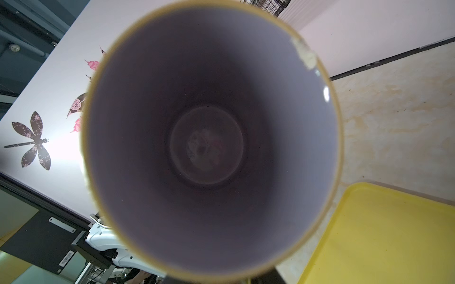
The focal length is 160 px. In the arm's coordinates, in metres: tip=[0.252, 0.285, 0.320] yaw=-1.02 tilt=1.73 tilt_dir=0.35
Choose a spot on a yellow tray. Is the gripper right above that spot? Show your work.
Yellow tray: pixel (387, 241)
Going straight down, the gripper lands: below the image
Offset right in the image ~ 0.062 m
Offset up in the image ~ 0.128 m
Image right, in the arm's axes = (cos(yaw), sin(yaw)) = (cos(-1.02), sin(-1.02)) = (0.523, -0.852)
Image up, in the arm's axes = (-sin(yaw), cos(yaw)) = (0.852, 0.523)
Move = offset right * image right + offset up * image up = 0.062 * (0.523, -0.852) + 0.128 * (0.852, 0.523) = (0.141, 0.014) m
New position = tip + move = (0.252, 0.285) + (0.141, 0.014) = (0.393, 0.299) m
Distance to move = sqrt(0.141**2 + 0.014**2) = 0.142 m
Lined up (within 0.02 m)? 0.142 >= 0.02, so no
